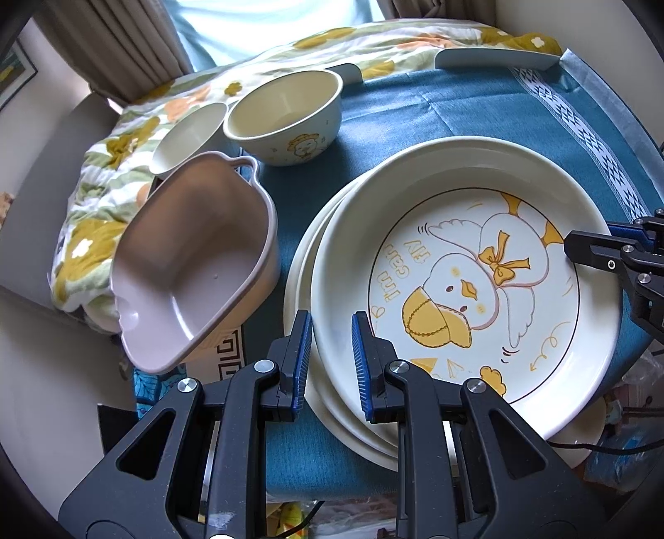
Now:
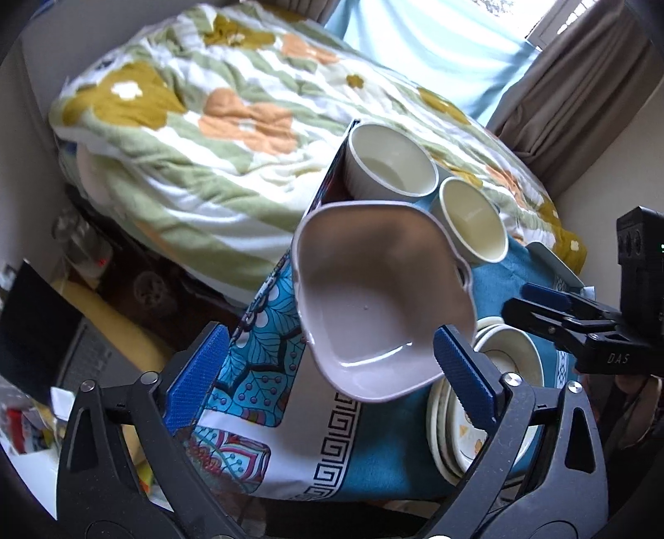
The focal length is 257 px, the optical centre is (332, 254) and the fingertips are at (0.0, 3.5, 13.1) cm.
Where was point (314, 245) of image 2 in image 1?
[147, 263]
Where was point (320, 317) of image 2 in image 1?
[178, 316]
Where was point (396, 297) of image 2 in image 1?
[241, 244]
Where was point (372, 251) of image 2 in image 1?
[204, 222]
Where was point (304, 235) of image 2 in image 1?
[124, 265]
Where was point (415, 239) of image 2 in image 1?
[214, 182]
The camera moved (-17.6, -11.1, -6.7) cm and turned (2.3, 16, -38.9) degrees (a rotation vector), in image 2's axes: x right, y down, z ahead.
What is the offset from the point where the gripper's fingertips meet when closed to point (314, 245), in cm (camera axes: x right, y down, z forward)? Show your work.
Same point in image 1: (147, 263)
Lens distortion: too large to triangulate
Depth ~ 21.3 cm
Right of the camera = (x - centre x) * depth / focal length = (314 - 332) * 21.3 / 257 = -1.5 cm
Down from the camera = (y - centre y) * depth / focal length = (245 - 254) * 21.3 / 257 = -0.7 cm
Offset = (right, down, depth) - fingertips = (-1.5, -0.7, 21.3) - (0.0, 3.5, 13.1) = (-1.5, -4.2, 8.2) cm
Would the fingertips close on that exact spot? no
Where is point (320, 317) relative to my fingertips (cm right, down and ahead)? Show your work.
Same point in image 1: (178, 316)
Lens distortion: too large to triangulate
Depth ~ 22.2 cm
Right of the camera ~ -1.1 cm
Down from the camera ~ 5.6 cm
Offset = (right, down, depth) - fingertips = (-1.1, 5.6, 22.2) - (0.0, 3.5, 13.1) = (-1.1, 2.1, 9.1) cm
Would the fingertips close on that exact spot? no
